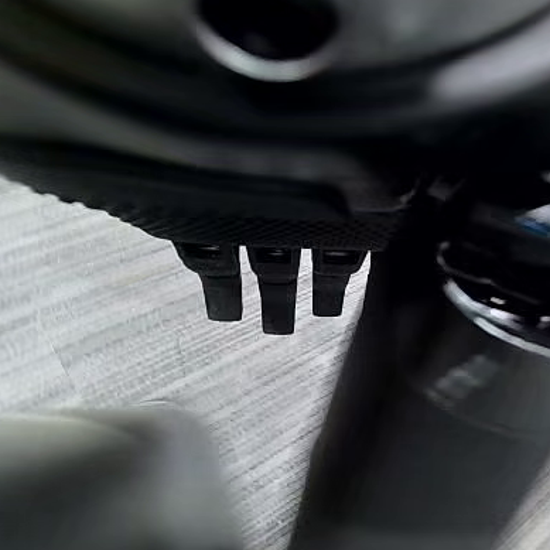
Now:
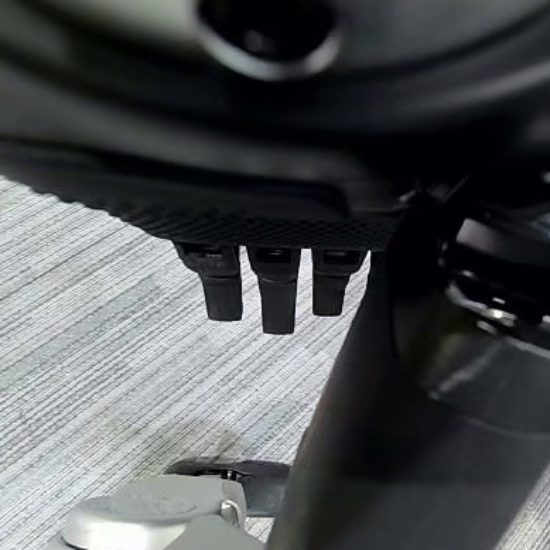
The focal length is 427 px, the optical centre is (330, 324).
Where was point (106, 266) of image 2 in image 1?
hidden
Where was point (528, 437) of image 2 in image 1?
on the gripper
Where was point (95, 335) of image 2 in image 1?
hidden
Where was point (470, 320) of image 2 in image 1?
on the gripper
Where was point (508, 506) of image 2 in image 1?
on the gripper
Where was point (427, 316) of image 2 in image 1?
on the gripper
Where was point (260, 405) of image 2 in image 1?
hidden
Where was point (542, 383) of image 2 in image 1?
on the gripper
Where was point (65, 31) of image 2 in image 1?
on the gripper
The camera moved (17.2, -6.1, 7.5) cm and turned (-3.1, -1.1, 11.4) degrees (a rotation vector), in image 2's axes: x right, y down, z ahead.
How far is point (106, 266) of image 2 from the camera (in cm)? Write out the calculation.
Match in image 1: hidden, so can't triangulate
Depth ≈ 59.5 cm
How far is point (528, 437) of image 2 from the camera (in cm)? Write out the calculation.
Match in image 1: it moves with the camera, so can't triangulate
Depth ≈ 6.9 cm
